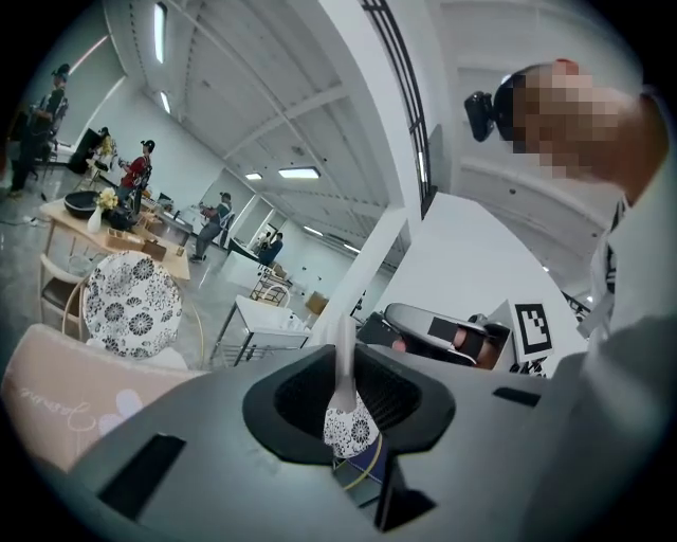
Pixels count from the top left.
The spot at [319, 175] has a depth from the camera of 7.2 ft.
The spot at [476, 165] has a depth from the camera of 10.9 ft.
The spot at [408, 194] has a depth from the camera of 6.0 ft.
The spot at [383, 182] has a depth from the camera of 6.8 ft.
The spot at [483, 258] has a depth from the camera of 6.9 ft.
